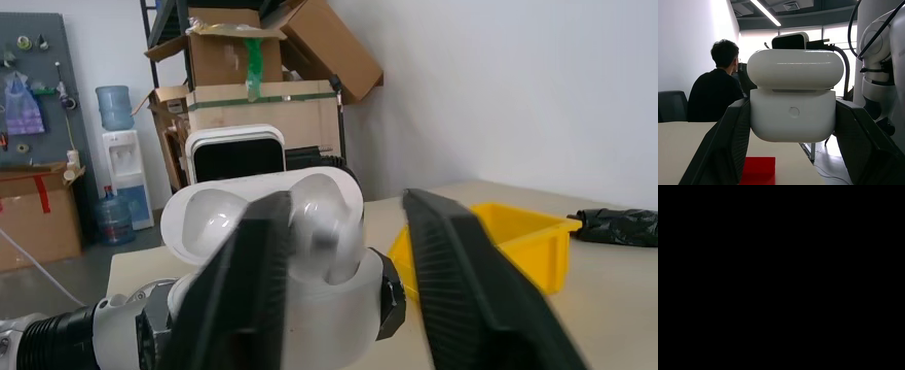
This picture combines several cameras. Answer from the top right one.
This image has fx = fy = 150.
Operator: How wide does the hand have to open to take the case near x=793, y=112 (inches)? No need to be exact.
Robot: Edge to edge, the case near x=793, y=112 spans 2in.
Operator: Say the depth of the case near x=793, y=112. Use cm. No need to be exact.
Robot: From the viewpoint of this photo, the case near x=793, y=112 is 9cm away.
